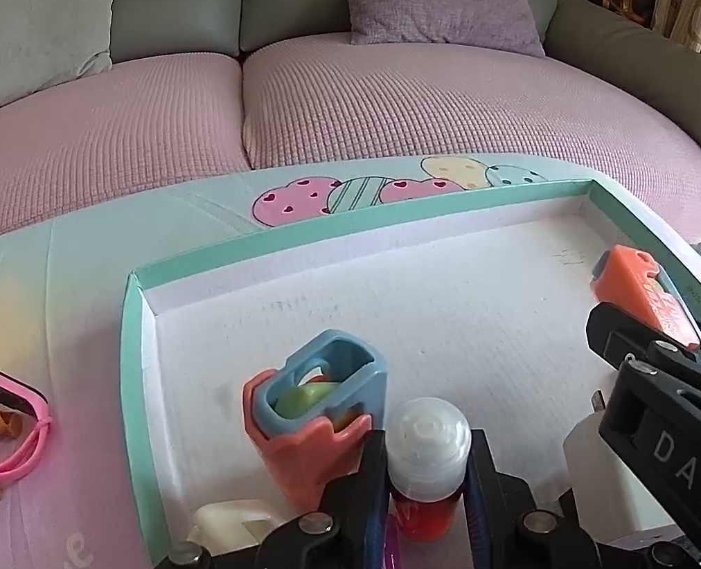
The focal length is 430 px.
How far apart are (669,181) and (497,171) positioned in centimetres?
39.0

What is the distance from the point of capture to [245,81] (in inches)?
24.56

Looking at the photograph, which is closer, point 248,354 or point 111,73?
point 248,354

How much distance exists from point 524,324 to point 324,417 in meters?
0.14

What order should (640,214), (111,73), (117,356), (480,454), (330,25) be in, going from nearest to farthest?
(480,454), (117,356), (640,214), (111,73), (330,25)

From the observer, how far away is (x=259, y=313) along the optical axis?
203mm

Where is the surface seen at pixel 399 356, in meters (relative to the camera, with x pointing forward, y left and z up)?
(0.187, -0.022, -0.032)

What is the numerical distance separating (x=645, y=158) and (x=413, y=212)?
0.47 m

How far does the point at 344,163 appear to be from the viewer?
319mm

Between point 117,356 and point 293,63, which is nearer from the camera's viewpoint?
point 117,356

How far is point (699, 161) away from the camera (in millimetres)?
523

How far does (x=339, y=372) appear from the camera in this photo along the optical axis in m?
0.11

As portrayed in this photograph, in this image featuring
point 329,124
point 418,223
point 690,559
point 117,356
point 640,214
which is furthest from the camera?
point 329,124

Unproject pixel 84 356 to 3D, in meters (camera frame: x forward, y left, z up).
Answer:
(0.185, 0.137, -0.031)

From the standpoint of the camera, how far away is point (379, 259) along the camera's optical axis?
23.0 cm

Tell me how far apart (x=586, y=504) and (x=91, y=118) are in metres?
0.57

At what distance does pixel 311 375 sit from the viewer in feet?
0.35

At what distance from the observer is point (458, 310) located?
206 millimetres

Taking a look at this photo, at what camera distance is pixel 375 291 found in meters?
0.21

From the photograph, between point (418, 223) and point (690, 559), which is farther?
point (418, 223)

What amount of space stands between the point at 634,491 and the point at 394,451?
2.71 inches

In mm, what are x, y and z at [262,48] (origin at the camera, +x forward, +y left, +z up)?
(746, 191, 470)

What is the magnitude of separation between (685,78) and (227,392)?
95.4 centimetres
